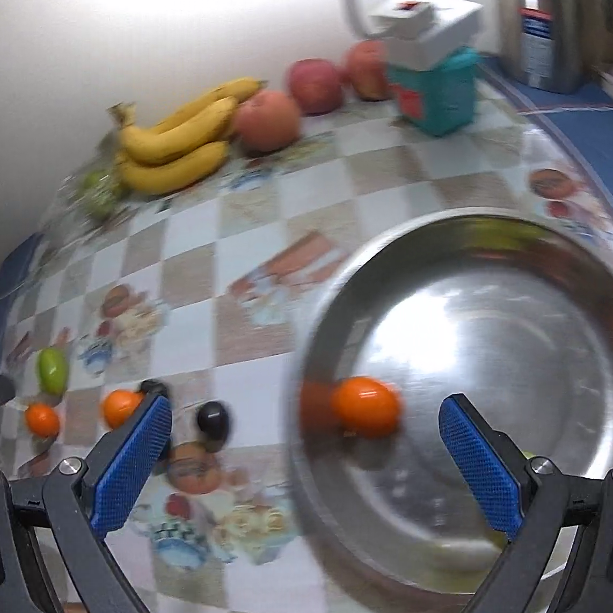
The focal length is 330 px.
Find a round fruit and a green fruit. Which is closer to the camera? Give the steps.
Round fruit: pixel (368, 408), depth ≈ 15.8 cm
Green fruit: pixel (52, 366), depth ≈ 26.7 cm
Depths: 15.8 < 26.7
Closer to the camera: round fruit
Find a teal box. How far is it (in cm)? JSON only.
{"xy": [437, 97], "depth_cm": 23.6}
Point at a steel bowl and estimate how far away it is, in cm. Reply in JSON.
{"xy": [493, 306], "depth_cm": 18.9}
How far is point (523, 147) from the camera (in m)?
0.237
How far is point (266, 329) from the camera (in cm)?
23.6
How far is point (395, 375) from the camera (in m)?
0.192
